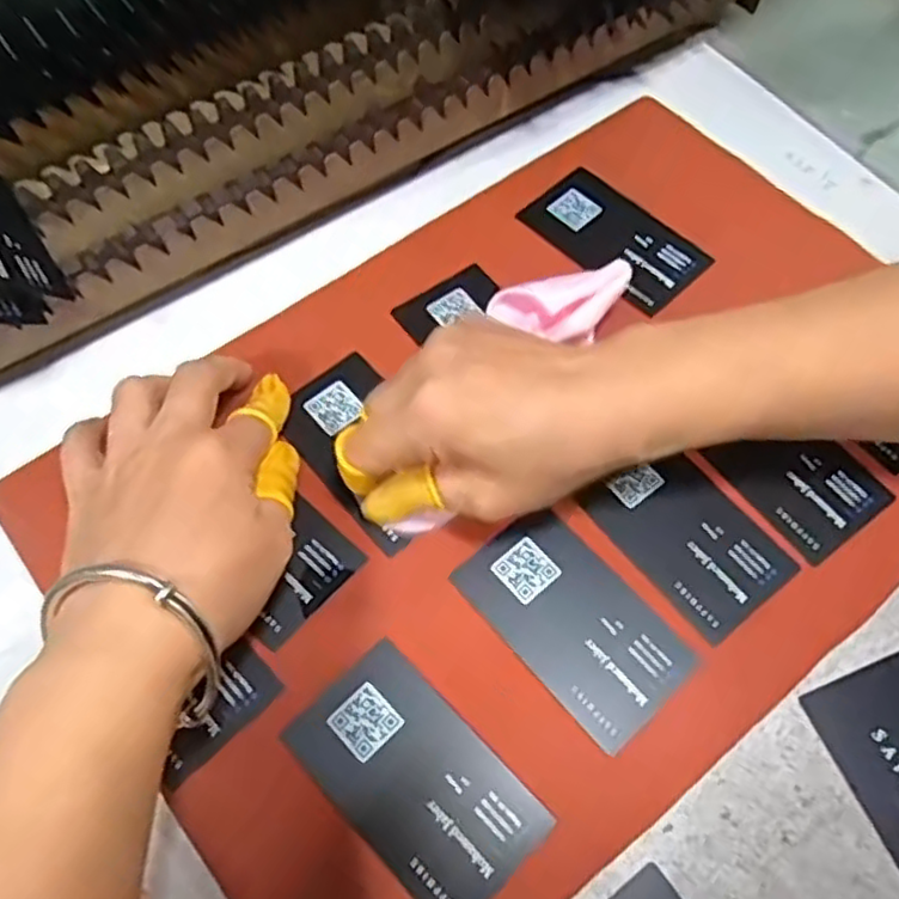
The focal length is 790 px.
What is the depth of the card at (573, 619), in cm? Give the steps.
Edge pixels: (493, 539), (656, 713)
True size ~ 9.0 cm
Apparent size = sqrt((656 - 493)**2 + (713 - 539)**2) = 238 px
Depth = focal length * true size / apparent size = 790 * 9.0 / 238 = 29.9 cm
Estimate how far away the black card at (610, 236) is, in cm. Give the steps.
Edge pixels: (548, 190), (684, 290)
True size ~ 8.3 cm
Apparent size = sqrt((684 - 548)**2 + (290 - 190)**2) = 169 px
Depth = focal length * true size / apparent size = 790 * 8.3 / 169 = 38.8 cm
